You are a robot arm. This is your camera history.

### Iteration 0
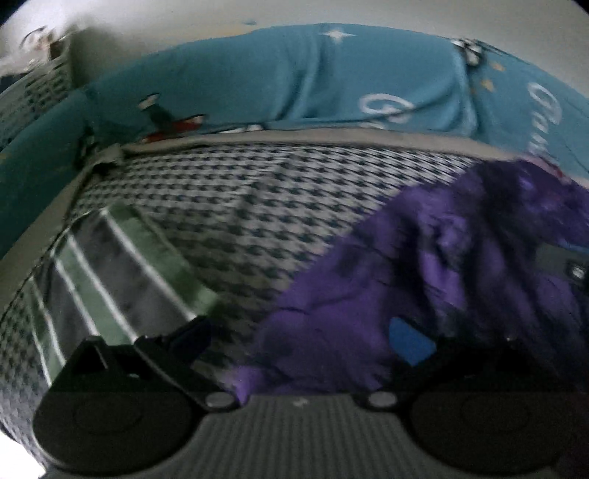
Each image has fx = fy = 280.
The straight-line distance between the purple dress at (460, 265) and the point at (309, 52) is 34.5 cm.
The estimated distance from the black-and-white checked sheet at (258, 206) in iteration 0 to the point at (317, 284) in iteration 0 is 12.5 cm.
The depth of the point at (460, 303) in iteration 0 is 17.3 cm.

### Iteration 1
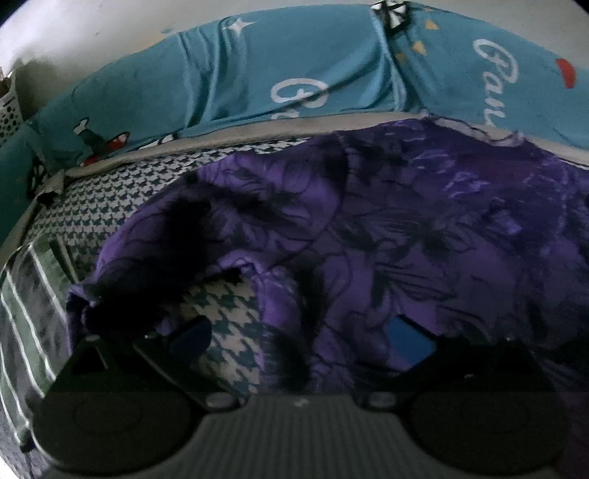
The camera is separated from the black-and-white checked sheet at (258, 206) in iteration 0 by 29.5 cm.
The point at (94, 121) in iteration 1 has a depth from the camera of 33.9 cm.
